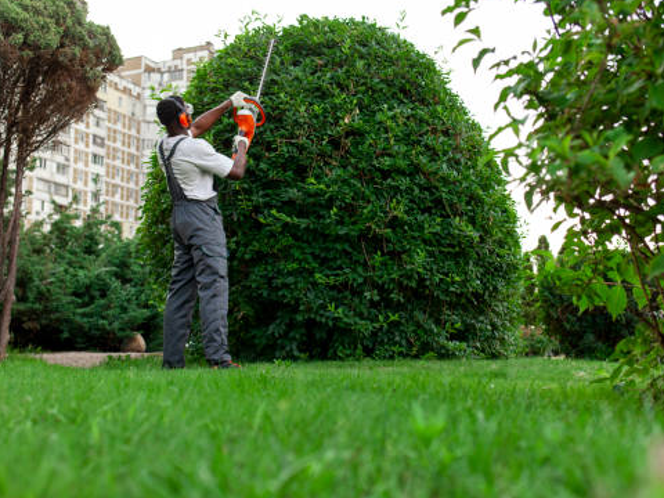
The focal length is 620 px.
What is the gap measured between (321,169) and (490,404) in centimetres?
390

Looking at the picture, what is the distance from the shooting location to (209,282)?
4845mm

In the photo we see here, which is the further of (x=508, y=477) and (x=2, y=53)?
(x=2, y=53)

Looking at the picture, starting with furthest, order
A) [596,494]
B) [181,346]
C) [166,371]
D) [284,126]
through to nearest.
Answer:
1. [284,126]
2. [181,346]
3. [166,371]
4. [596,494]

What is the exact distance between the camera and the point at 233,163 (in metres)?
4.99

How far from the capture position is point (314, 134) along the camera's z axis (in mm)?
5944

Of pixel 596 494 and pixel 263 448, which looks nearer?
pixel 596 494

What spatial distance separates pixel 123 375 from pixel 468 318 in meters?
3.96

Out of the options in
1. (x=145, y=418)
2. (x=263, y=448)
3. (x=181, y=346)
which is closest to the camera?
(x=263, y=448)

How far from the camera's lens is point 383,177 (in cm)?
604

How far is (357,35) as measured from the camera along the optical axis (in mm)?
6461

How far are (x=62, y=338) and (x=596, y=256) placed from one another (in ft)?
33.2

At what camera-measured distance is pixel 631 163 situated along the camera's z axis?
2.05m

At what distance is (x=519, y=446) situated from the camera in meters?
1.57

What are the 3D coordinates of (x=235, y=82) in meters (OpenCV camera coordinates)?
(-0.98, -1.70, 6.26)

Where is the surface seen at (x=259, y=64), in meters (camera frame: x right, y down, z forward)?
(-0.75, -1.91, 6.34)

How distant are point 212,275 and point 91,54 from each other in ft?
9.36

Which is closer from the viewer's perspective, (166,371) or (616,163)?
(616,163)

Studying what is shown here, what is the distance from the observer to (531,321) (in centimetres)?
1242

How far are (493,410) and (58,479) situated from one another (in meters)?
1.52

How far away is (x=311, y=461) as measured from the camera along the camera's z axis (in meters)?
1.31

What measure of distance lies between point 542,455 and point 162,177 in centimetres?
551

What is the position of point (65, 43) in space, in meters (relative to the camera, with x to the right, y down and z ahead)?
(-2.53, -1.95, 5.83)
